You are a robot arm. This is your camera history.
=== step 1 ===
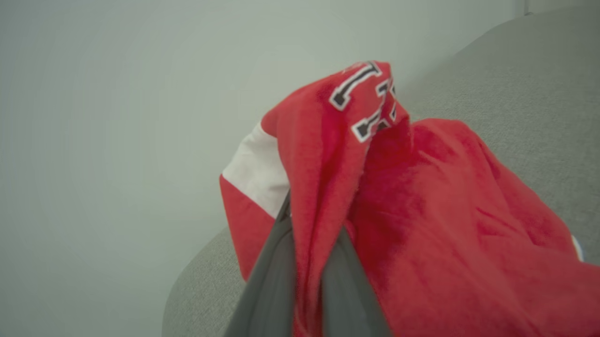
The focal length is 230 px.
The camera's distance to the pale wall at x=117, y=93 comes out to 303 millimetres.
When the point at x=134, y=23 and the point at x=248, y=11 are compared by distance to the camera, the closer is the point at x=134, y=23.
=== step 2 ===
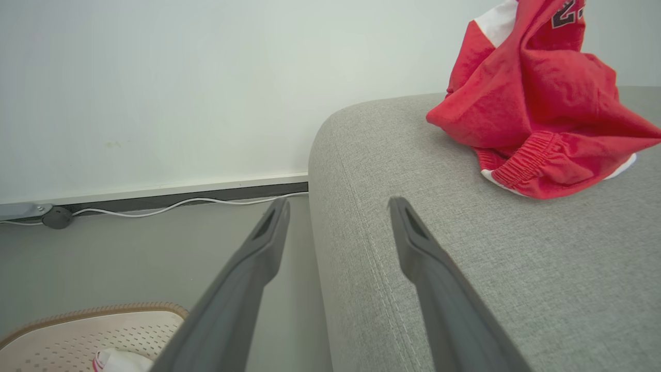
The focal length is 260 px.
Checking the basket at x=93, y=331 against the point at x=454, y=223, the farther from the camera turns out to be the basket at x=93, y=331.
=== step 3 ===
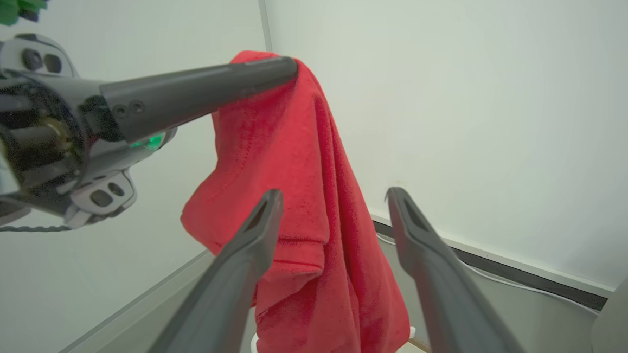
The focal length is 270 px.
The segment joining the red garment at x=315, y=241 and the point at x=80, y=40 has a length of 524 millimetres.
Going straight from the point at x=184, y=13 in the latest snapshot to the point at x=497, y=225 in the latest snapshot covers 787 millimetres.
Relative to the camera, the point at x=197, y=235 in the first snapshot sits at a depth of 454 millimetres.
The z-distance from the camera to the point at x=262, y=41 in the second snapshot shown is 447 millimetres.
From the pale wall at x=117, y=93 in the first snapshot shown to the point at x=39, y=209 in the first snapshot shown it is 190 millimetres.
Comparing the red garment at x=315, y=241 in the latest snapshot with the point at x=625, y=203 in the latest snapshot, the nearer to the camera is the red garment at x=315, y=241 in the latest snapshot.
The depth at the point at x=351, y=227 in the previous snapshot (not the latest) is 223 millimetres.
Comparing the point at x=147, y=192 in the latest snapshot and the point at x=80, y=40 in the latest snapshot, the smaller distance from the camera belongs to the point at x=80, y=40 in the latest snapshot.
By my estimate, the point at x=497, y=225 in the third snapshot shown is 552 millimetres from the camera.
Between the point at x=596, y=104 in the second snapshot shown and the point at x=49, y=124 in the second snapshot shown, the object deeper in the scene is the point at x=49, y=124 in the second snapshot shown.
